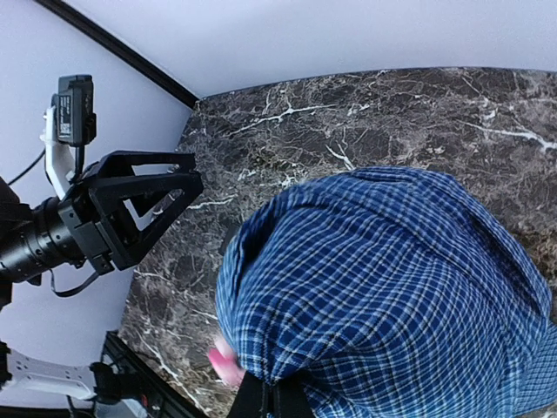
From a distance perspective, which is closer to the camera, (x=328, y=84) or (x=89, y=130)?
(x=89, y=130)

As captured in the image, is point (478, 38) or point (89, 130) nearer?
point (89, 130)

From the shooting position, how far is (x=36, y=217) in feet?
0.656

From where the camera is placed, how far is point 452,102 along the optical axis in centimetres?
39.3

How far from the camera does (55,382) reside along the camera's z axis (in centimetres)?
36.6

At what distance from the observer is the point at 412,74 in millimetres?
448

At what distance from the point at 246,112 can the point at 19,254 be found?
0.560 meters

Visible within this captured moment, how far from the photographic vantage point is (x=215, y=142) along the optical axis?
27.11 inches

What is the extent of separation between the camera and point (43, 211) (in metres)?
0.202

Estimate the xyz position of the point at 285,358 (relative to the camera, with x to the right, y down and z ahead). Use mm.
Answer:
(4, 43, 78)

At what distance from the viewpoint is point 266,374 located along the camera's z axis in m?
0.073

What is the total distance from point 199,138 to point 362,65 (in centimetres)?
43.4

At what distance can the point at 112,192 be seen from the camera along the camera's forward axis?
0.186 m

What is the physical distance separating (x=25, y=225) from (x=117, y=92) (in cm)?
58.3

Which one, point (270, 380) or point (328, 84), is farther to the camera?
point (328, 84)

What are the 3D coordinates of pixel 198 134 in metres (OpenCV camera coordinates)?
(-0.186, -0.194, 0.742)

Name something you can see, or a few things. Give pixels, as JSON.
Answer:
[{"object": "cloth", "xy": [383, 287]}]

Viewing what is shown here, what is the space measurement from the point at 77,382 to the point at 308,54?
2.522 feet
